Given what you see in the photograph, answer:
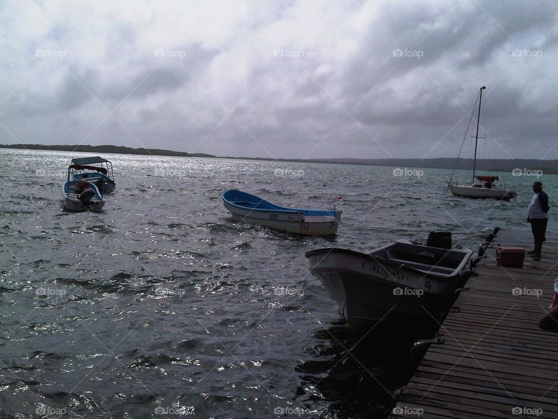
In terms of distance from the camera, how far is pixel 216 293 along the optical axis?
1231 cm

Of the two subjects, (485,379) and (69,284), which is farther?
(69,284)

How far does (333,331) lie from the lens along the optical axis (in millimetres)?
9966

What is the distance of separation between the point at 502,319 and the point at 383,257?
14.3 feet

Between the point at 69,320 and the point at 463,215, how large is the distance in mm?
34593

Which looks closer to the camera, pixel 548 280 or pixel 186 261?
pixel 548 280

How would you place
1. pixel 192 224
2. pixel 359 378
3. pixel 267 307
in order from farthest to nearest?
1. pixel 192 224
2. pixel 267 307
3. pixel 359 378

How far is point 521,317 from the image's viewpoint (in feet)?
27.5

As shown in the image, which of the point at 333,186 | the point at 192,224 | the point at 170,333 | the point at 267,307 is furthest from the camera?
the point at 333,186

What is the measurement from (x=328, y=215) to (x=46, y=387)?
17874 millimetres

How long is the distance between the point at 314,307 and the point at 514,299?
4.64m

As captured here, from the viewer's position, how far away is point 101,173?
41.7 metres

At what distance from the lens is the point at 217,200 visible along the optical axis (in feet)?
131

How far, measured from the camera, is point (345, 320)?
33.8 ft

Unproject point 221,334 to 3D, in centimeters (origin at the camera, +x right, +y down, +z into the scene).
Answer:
(-122, 263, 946)

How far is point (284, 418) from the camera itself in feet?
21.5

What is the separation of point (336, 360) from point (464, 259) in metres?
5.10

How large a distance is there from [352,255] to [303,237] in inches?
543

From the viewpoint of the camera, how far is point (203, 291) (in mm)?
12471

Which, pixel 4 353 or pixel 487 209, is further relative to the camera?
pixel 487 209

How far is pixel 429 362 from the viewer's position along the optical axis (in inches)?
246

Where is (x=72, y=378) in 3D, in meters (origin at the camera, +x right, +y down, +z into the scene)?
(-3.39, 2.77, 7.34)

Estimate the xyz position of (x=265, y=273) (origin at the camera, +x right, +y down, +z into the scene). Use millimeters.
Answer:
(-438, 2132, 14961)
